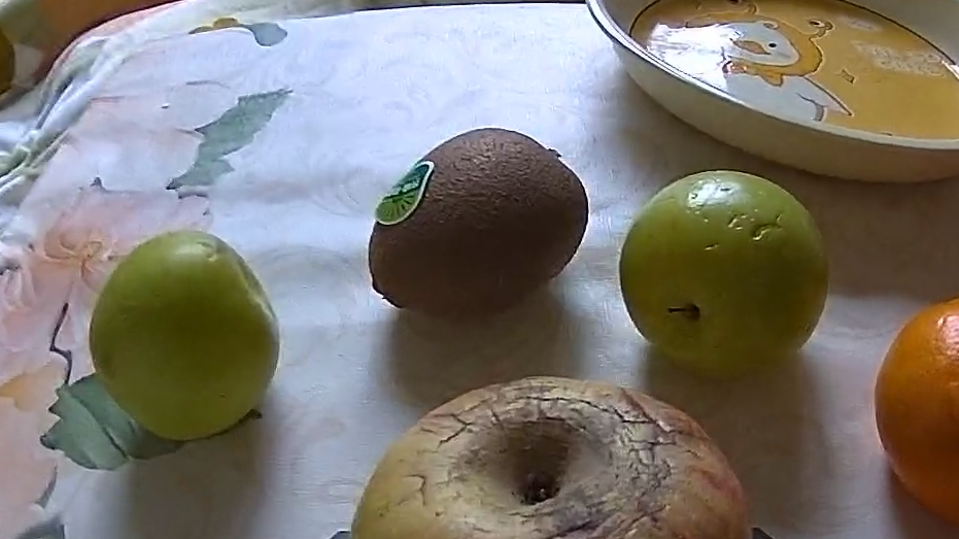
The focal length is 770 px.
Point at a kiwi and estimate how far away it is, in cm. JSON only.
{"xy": [480, 234], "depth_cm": 19.1}
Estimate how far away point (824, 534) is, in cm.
17.3
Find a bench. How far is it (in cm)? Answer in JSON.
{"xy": [447, 85], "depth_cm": 29.3}
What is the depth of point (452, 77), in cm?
29.6
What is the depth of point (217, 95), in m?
0.29
